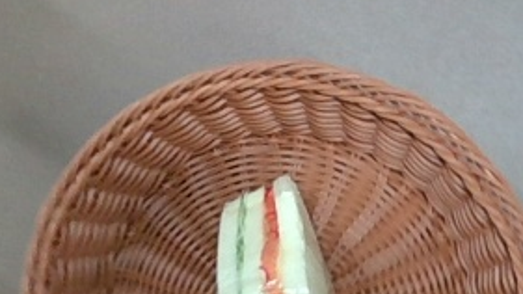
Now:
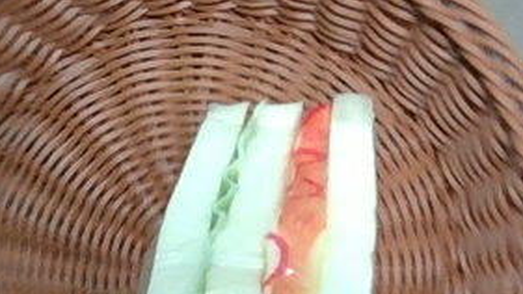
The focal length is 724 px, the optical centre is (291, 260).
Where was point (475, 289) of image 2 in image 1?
[477, 283]
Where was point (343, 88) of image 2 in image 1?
[342, 168]
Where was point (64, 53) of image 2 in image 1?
[145, 197]
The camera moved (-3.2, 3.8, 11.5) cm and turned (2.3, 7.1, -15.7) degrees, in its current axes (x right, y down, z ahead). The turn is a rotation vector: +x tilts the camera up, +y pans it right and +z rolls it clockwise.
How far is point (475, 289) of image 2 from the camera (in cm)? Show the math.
Match in image 1: (477, 283)
Lens distortion: small
Without the rotation = (477, 283) rotated by (-2.3, -7.1, 15.7) degrees = (369, 347)
Shift in x = 369 - 475 = -106 px
Pixels from centre = 369 - 291 = 78 px
Depth = (focal length * move right - pixels from centre * move ahead) / shift = (724 * (-3.2) - 78 * 11.5) / (-106) = (-2316.8 - 897) / (-106) = -3213.8 / (-106) = 30.3 cm
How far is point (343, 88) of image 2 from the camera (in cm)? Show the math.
Match in image 1: (342, 168)
Lens distortion: small
Without the rotation = (342, 168) rotated by (-2.3, -7.1, 15.7) degrees = (272, 202)
Shift in y = 202 - 88 = 114 px
Pixels from centre = 202 - 260 = -58 px
Depth = (focal length * move down - pixels from centre * move ahead) / shift = (724 * 3.8 - (-58) * 11.5) / 114 = (2751.2 - (-667)) / 114 = 3418.2 / 114 = 30.0 cm
